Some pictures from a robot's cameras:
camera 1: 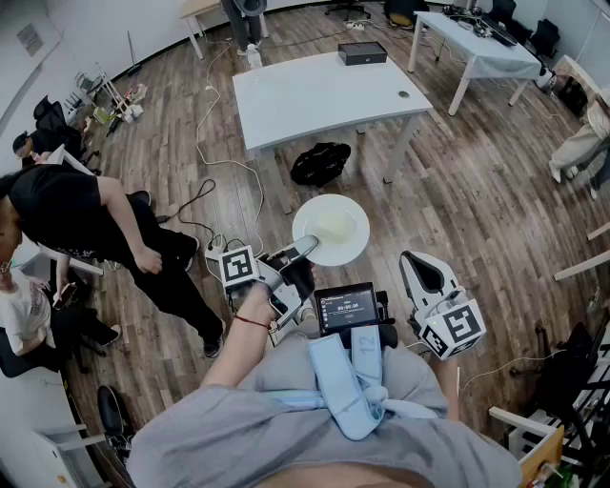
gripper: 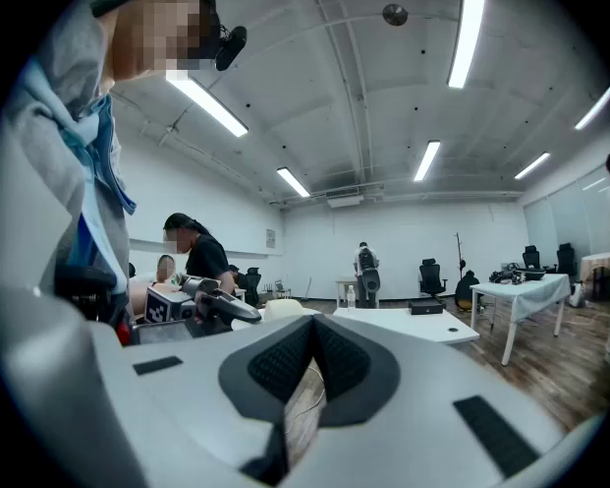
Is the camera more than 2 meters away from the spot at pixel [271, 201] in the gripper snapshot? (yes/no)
Yes
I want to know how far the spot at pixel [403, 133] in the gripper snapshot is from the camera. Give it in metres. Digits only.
2.12
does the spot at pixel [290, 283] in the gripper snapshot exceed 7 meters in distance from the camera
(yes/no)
No
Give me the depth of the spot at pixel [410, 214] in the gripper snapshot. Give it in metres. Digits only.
3.40
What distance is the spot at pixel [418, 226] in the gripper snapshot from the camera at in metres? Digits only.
3.29
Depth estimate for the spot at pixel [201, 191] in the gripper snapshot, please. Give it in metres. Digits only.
2.41
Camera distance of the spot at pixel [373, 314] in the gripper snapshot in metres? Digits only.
0.99
